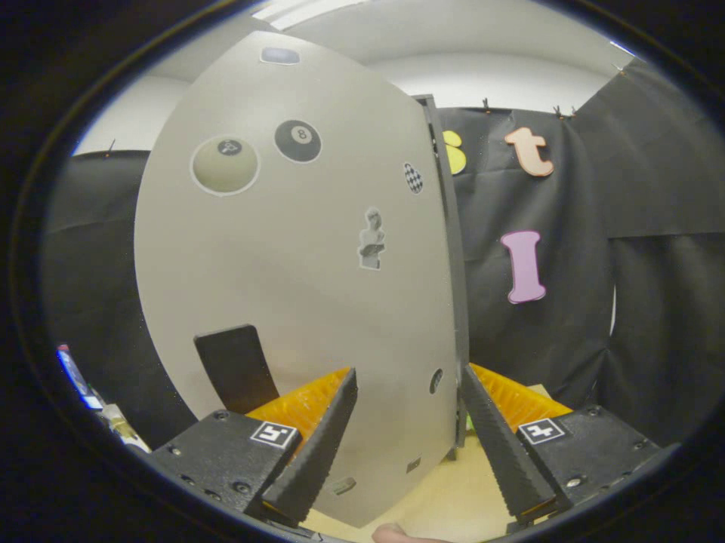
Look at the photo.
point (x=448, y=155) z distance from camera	80.4 cm
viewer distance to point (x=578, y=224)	63.1 cm
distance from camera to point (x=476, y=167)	77.1 cm
